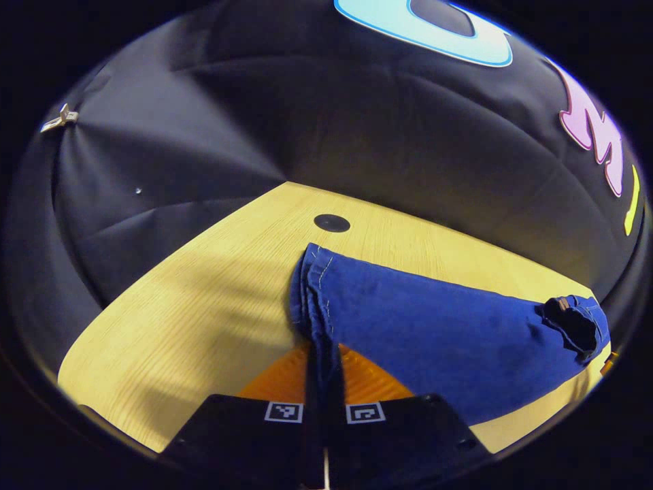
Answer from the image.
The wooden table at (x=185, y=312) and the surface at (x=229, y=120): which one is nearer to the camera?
Of the surface at (x=229, y=120) and the wooden table at (x=185, y=312), the one nearer the lens is the wooden table at (x=185, y=312).

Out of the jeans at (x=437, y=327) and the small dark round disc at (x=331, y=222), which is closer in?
Checking the jeans at (x=437, y=327) against the small dark round disc at (x=331, y=222), the one with less depth is the jeans.

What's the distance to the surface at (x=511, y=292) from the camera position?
The camera is separated from the surface at (x=511, y=292) by 25.5 cm.

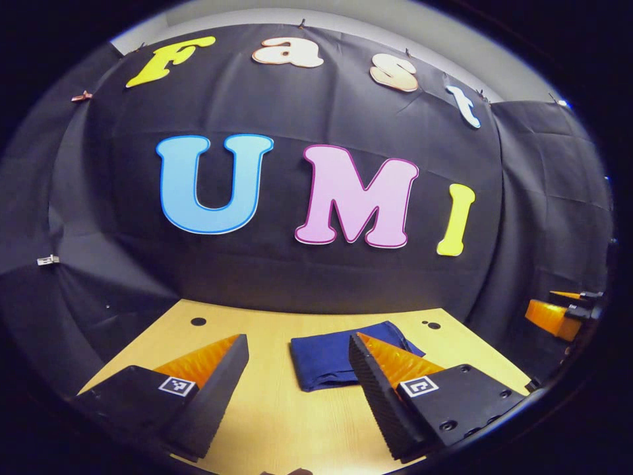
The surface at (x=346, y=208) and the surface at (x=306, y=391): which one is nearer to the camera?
Of the surface at (x=306, y=391) and the surface at (x=346, y=208), the one nearer the lens is the surface at (x=306, y=391).

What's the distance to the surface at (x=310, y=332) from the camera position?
The camera is separated from the surface at (x=310, y=332) by 62.3 cm.

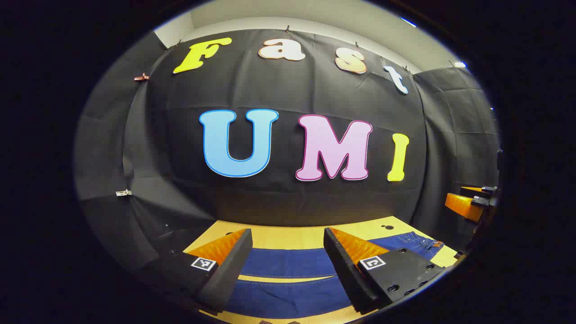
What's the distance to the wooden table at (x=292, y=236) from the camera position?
The camera is separated from the wooden table at (x=292, y=236) by 59.6 cm.

